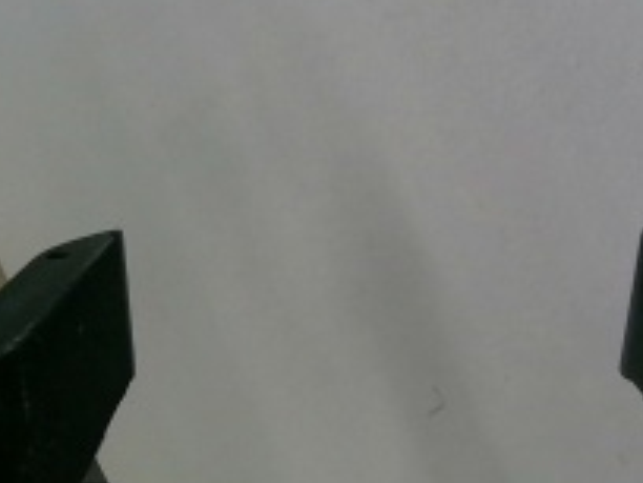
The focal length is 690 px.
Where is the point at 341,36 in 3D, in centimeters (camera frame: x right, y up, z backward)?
(0.6, 6.0, -20.1)

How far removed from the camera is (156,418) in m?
0.205

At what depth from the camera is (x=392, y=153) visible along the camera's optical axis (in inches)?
7.84

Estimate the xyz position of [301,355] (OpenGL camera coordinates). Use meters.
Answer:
(-0.006, -0.033, -0.201)

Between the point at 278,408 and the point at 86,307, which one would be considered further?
the point at 278,408

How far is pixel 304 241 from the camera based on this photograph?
0.201 metres

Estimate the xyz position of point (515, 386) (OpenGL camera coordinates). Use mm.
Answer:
(55, -41, -194)

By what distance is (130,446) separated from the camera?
0.206 m

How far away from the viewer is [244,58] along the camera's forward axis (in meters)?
0.204

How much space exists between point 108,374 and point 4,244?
0.447ft

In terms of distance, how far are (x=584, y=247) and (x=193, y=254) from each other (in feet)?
0.369

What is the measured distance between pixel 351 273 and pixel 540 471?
77mm

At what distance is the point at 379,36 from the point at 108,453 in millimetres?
148

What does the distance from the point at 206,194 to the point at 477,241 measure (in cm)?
8.1

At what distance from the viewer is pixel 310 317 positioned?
20.1cm

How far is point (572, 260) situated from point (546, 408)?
42 mm

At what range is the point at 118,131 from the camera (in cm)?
20.8

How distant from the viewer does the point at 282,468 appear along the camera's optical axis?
20.1 cm

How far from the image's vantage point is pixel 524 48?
0.642 ft
